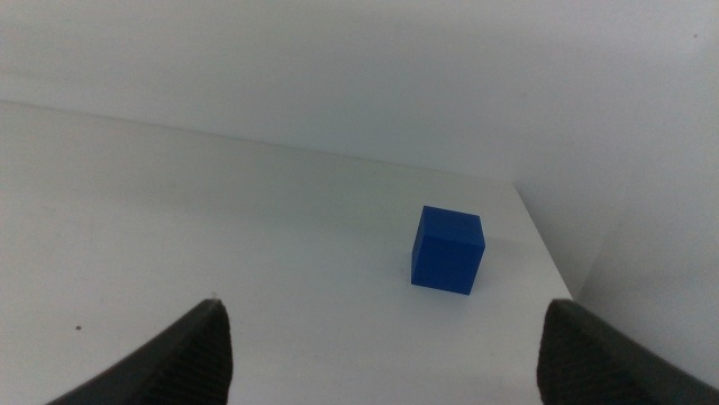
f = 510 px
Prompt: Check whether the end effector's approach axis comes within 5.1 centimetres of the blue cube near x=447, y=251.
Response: No.

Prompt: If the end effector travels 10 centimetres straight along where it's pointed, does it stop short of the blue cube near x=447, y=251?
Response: Yes.

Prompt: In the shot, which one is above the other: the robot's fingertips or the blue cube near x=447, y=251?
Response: The blue cube near x=447, y=251.

